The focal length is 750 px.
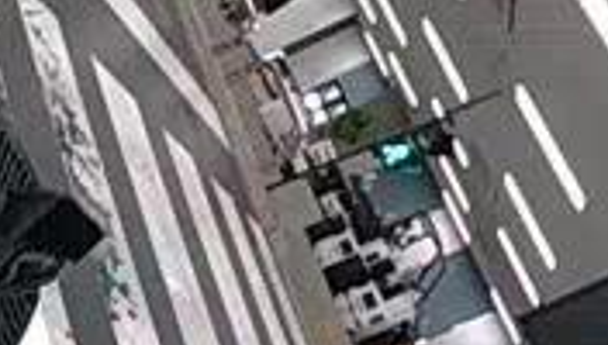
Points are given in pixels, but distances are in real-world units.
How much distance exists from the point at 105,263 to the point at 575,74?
12.412ft

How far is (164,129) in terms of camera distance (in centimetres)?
469.0

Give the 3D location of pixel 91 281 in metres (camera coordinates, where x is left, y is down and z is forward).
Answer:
(0.744, 0.381, 2.569)

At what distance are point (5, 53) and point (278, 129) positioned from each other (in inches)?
205.18

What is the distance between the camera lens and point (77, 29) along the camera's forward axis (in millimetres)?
3834

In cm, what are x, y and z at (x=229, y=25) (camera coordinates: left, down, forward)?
(77.5, -149.6, 785.1)

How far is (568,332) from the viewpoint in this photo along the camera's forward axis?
148.1 centimetres

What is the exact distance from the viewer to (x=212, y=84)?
7222mm

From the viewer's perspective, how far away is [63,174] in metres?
2.738

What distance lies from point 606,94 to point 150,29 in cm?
327.1

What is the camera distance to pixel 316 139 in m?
7.823

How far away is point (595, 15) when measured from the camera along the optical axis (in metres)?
4.578

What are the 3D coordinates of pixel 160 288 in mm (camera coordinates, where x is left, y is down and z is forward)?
(628, 507, 3226)

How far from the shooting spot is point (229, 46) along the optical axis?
7.868 meters

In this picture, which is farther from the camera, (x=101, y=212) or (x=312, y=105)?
(x=312, y=105)

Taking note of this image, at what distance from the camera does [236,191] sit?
6.352m

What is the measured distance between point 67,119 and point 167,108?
208.7 cm

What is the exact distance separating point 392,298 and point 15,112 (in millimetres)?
6329

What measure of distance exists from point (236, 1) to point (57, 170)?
540.0cm
